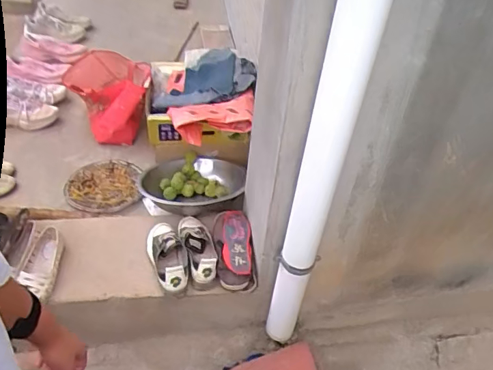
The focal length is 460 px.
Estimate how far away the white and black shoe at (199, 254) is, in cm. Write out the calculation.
Edge pixels: (189, 216), (210, 283)
Actual span across the line of sight ≈ 18.5 cm
Apparent span = √((210 - 189)² + (283 - 216)²) = 70 px
Distance from the camera = focal length × actual span / apparent span = 460 × 18.5 / 70 = 121.6 cm
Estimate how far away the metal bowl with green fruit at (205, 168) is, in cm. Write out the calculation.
Edge pixels: (138, 182), (244, 189)
Actual span across the line of sight ≈ 32.1 cm
Apparent span = √((244 - 138)² + (189 - 182)²) = 106 px
Distance from the camera = focal length × actual span / apparent span = 460 × 32.1 / 106 = 139.3 cm
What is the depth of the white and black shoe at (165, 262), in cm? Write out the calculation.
Edge pixels: (155, 224), (182, 292)
Actual span across the line of sight ≈ 18.7 cm
Apparent span = √((182 - 155)² + (292 - 224)²) = 73 px
Distance from the camera = focal length × actual span / apparent span = 460 × 18.7 / 73 = 117.8 cm
